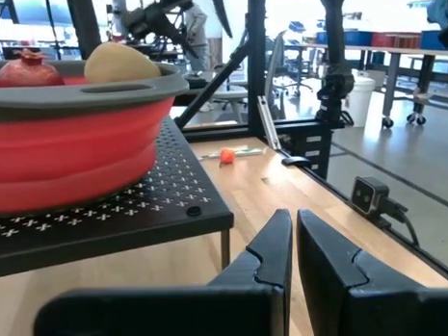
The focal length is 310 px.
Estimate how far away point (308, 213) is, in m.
0.10
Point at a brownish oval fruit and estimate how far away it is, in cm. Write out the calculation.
Position in the image: (116, 64)
Edge pixels: (85, 64), (147, 59)
Size in the image = sqrt((147 - 85)**2 + (64 - 59)**2) = 62 px
Actual size ~ 5.3 cm
Depth = focal length * actual size / size in the image = 310 * 5.3 / 62 = 26.5 cm
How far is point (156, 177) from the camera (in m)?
0.25
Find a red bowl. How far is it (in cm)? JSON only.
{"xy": [34, 166], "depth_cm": 16.3}
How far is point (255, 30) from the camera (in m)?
0.74
